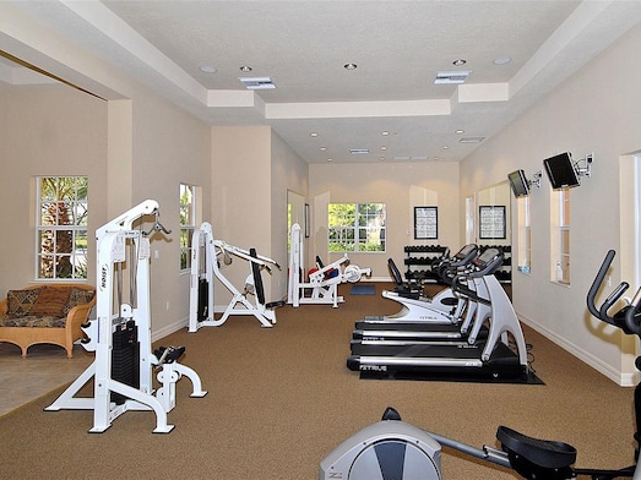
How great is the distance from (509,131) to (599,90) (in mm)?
3024

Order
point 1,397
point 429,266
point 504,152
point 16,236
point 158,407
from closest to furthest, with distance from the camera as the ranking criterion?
1. point 158,407
2. point 1,397
3. point 16,236
4. point 504,152
5. point 429,266

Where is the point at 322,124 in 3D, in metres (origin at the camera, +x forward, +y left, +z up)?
(7.65, -0.05, 1.90)

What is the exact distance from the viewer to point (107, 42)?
445 cm

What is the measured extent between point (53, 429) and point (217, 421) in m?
1.12

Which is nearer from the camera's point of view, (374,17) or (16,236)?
(374,17)

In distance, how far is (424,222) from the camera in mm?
11896

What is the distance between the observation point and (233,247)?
676 centimetres

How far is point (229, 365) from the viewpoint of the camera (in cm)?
482

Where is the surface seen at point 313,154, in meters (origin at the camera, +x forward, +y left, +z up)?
(10.68, 0.16, 1.95)

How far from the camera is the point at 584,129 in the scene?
4.68m

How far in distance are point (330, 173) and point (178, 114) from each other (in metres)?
5.99

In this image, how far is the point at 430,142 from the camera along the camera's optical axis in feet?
29.8

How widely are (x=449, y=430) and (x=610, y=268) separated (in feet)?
7.70

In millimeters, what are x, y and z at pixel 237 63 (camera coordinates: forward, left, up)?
(5530, 971, 2078)

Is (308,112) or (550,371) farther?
(308,112)

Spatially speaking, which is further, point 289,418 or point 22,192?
point 22,192

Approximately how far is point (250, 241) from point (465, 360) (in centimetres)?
453

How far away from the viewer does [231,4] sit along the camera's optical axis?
13.3 ft

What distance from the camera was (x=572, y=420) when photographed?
3.27 metres

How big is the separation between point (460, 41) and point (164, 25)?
293cm

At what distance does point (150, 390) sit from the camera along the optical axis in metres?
3.70

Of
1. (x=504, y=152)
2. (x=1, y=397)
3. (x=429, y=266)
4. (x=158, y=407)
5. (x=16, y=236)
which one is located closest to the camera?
(x=158, y=407)
